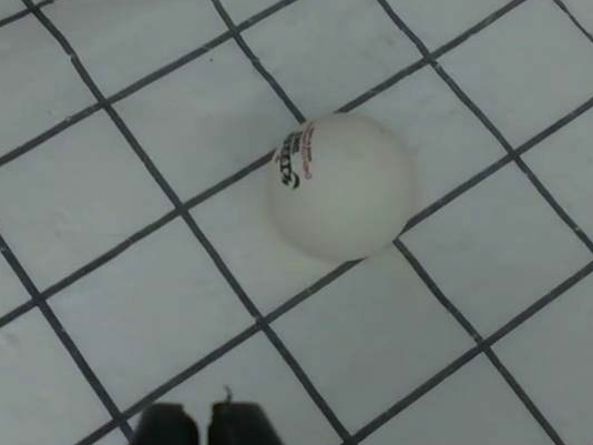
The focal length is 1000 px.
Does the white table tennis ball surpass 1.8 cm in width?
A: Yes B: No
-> A
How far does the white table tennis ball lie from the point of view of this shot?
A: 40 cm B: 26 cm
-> B
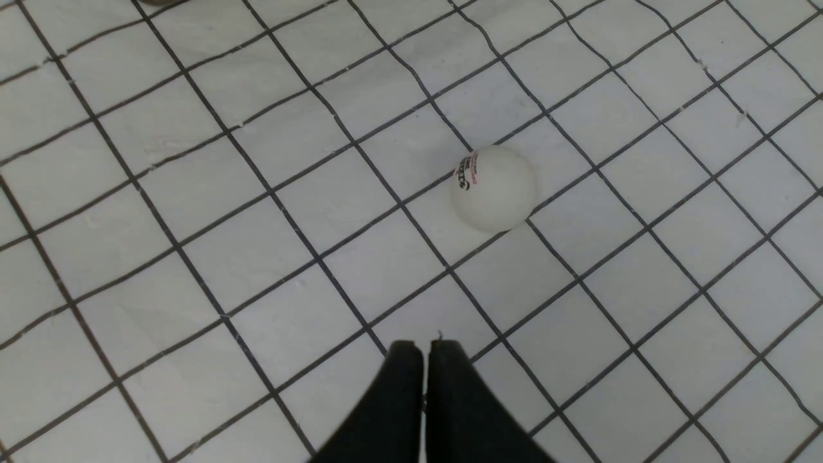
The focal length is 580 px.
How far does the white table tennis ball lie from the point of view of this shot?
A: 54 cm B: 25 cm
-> B
